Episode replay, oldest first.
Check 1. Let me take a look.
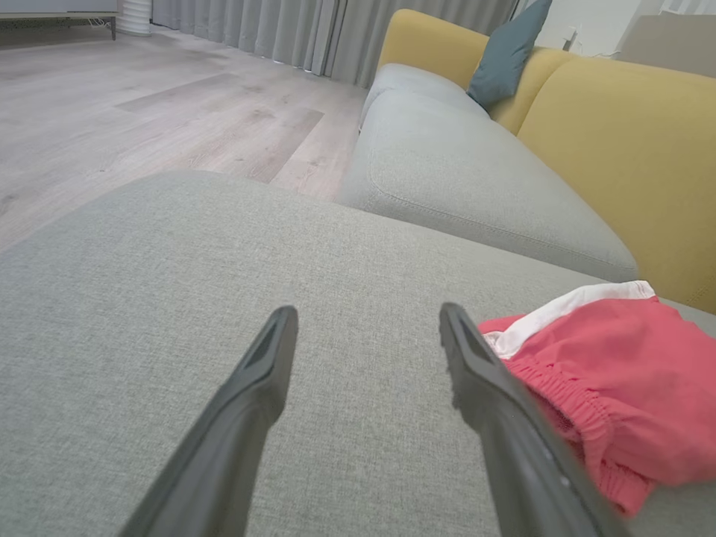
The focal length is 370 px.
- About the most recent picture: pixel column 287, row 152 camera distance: 1574 mm.
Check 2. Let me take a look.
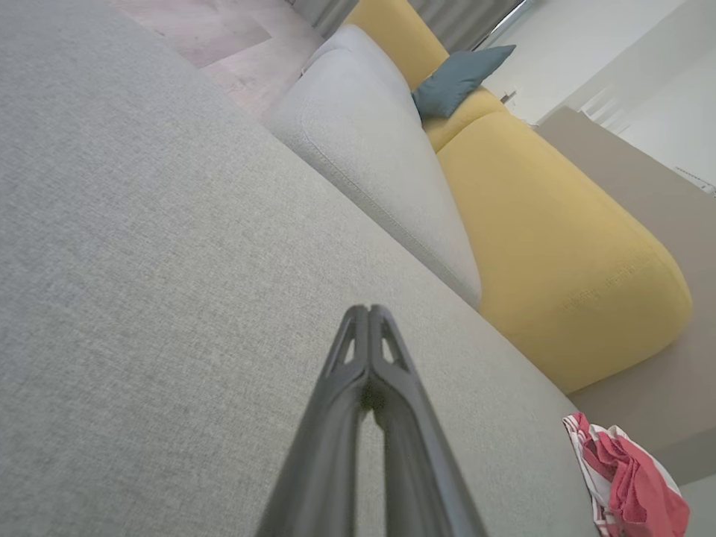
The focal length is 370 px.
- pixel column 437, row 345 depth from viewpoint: 358 mm.
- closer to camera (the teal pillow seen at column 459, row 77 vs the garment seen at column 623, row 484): The garment.
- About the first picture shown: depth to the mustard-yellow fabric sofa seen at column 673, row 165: 698 mm.
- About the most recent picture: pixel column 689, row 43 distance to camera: 1560 mm.
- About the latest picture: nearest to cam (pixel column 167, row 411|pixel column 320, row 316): Pixel column 167, row 411.
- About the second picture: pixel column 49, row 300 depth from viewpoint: 150 mm.
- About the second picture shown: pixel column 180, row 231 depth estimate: 218 mm.
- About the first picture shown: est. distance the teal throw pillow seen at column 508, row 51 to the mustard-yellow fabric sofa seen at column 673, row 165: 1217 mm.
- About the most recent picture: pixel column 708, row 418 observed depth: 668 mm.
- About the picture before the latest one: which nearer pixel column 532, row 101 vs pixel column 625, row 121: Pixel column 625, row 121.
